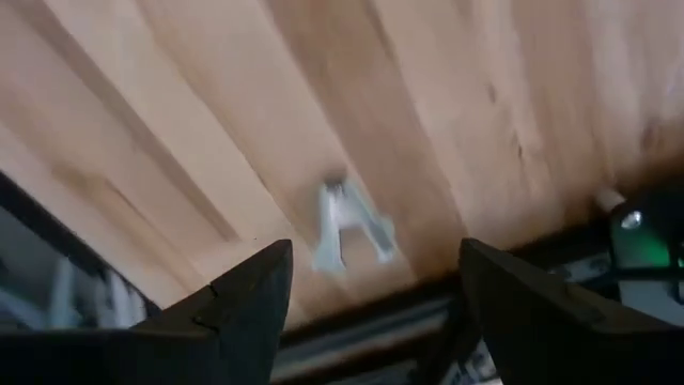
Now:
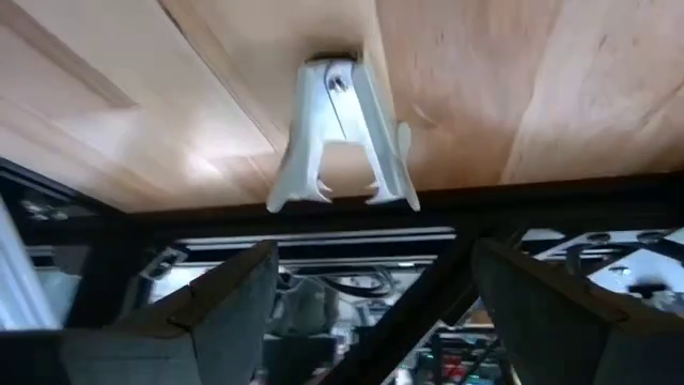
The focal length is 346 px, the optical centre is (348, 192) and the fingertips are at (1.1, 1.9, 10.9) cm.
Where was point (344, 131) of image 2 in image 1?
[349, 222]
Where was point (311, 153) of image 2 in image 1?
[333, 240]
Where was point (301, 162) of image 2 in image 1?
[328, 246]
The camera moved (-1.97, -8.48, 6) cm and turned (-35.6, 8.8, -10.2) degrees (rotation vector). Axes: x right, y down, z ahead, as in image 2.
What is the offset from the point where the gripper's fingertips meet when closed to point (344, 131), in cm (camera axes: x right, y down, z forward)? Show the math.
Match in image 1: (349, 222)
Lens distortion: small
With the camera's turn undone = (349, 222) rotated by (35.6, -8.8, 10.2) degrees = (305, -19)
Parallax in y = -19 - 131 = -150 px
Pixels from centre = -19 - 192 = -211 px
Depth = (focal length * move down - pixels from centre * move ahead) / parallax = (346 * (-8.48) - (-211) * 6) / (-150) = (-2934.08 - (-1266)) / (-150) = -1668.08 / (-150) = 11.1 cm
Right of the camera = (x - centre x) * depth / focal length = (344 - 348) * 11.1 / 346 = -0.1 cm
Down from the camera = (y - centre y) * depth / focal length = (131 - 192) * 11.1 / 346 = -2.0 cm
From the fingertips = (right, down, depth) - fingertips = (-0.1, -2.0, 11.1) - (1.1, 1.9, 10.9) = (-1.2, -3.9, 0.2) cm
Would closing now pinch that exact spot? no
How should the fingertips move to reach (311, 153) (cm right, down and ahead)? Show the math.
Match in image 1: (333, 240)
Lens distortion: small
With the camera's turn undone = (333, 240) rotated by (35.6, -8.8, 10.2) degrees = (284, 0)
Parallax in y = 0 - 153 = -153 px
Pixels from centre = 0 - 192 = -192 px
Depth = (focal length * move down - pixels from centre * move ahead) / parallax = (346 * (-8.48) - (-192) * 6) / (-153) = (-2934.08 - (-1152)) / (-153) = -1782.08 / (-153) = 11.6 cm
Right of the camera = (x - centre x) * depth / focal length = (311 - 348) * 11.6 / 346 = -1.2 cm
Down from the camera = (y - centre y) * depth / focal length = (153 - 192) * 11.6 / 346 = -1.3 cm
From the fingertips = (right, down, depth) - fingertips = (-1.2, -1.3, 11.6) - (1.1, 1.9, 10.9) = (-2.3, -3.2, 0.7) cm
Would closing now pinch that exact spot? no
